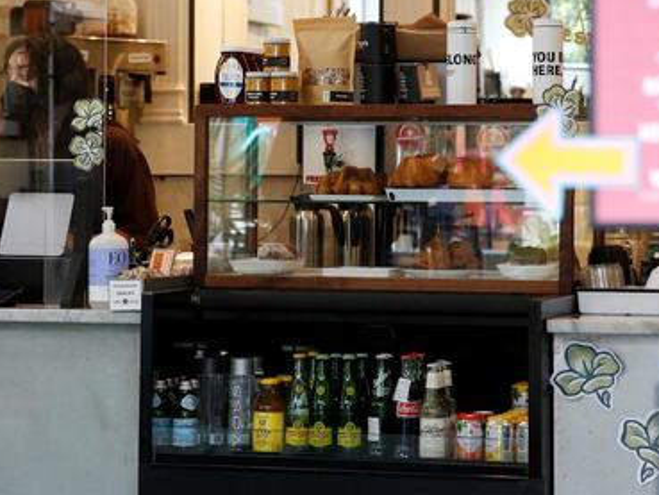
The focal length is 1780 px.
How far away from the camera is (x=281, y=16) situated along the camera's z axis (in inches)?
366

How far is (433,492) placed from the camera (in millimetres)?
4127

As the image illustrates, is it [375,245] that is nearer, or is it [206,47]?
[375,245]

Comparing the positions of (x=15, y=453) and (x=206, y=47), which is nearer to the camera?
(x=15, y=453)

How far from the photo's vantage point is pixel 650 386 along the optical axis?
4.15 meters

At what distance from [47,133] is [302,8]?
5.08m

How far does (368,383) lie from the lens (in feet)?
14.2

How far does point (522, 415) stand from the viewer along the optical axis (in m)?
4.21

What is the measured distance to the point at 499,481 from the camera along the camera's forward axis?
411 centimetres

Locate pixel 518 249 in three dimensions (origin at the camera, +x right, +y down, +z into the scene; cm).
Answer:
(45, 0, 424)

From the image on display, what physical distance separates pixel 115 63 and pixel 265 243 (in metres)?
3.61

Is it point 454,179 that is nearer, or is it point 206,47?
point 454,179

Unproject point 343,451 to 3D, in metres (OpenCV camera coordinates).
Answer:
(0.03, 0.48, 4.25)

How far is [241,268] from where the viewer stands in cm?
433

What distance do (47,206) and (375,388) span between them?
1007 mm

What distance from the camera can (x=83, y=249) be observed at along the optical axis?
4527mm

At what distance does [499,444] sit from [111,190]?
6.27 ft

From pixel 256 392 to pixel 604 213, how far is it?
2.85m

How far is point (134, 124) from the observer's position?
795cm

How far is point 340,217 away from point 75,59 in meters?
0.91

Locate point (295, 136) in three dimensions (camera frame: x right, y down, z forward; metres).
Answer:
(-0.08, -0.27, 4.31)
